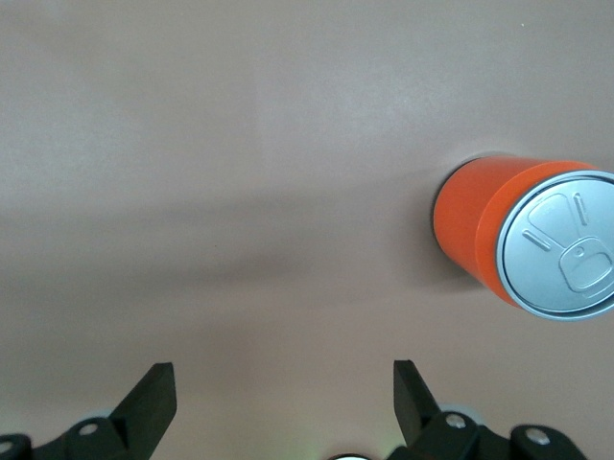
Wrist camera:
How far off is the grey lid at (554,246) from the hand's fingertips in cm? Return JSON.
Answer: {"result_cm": 35.7}
